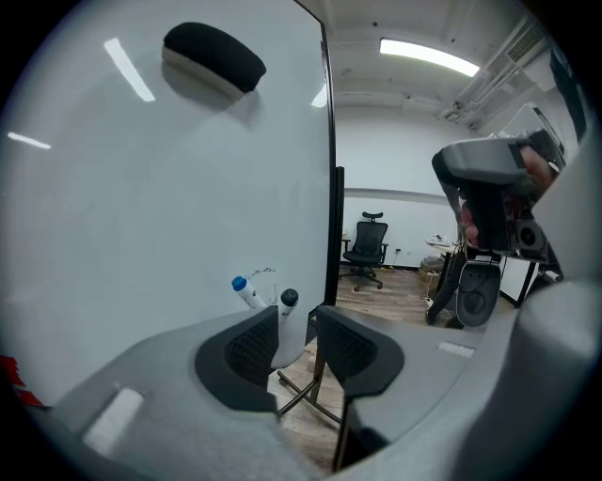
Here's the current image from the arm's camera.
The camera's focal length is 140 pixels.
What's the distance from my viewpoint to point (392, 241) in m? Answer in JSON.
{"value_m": 2.29}
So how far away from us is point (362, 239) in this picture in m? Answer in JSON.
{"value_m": 2.18}
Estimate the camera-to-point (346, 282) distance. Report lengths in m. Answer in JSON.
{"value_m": 2.07}
